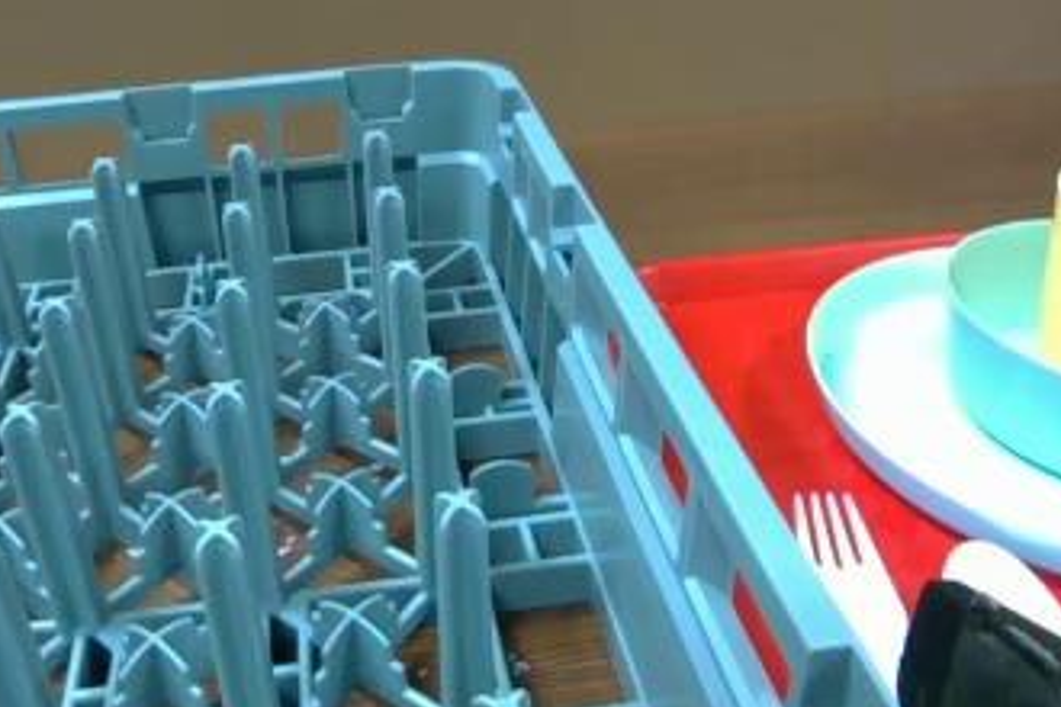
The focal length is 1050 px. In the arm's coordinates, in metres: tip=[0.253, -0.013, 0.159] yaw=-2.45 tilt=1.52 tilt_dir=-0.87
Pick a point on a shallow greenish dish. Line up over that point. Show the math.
Shallow greenish dish: pixel (1030, 380)
Spot straight below the gripper: below the picture
Offset right in the picture ≈ 0.192 m
Offset up in the picture ≈ 0.204 m
Picture right, in the arm's axes = (cos(yaw), sin(yaw)) = (cos(-2.45), sin(-2.45)) = (-0.770, -0.638)
Picture up, in the arm's axes = (-sin(yaw), cos(yaw)) = (0.638, -0.770)
Move = offset right × picture right + offset up × picture up = 0.192 × (-0.770, -0.638) + 0.204 × (0.638, -0.770) = (-0.018, -0.280) m
New position = tip + move = (0.253, -0.013) + (-0.018, -0.280) = (0.235, -0.293) m
Distance to move = √((-0.018)² + (-0.280)²) = 0.281 m
Lined up before the move (within 0.02 m)? 0.281 ≥ 0.02, so no
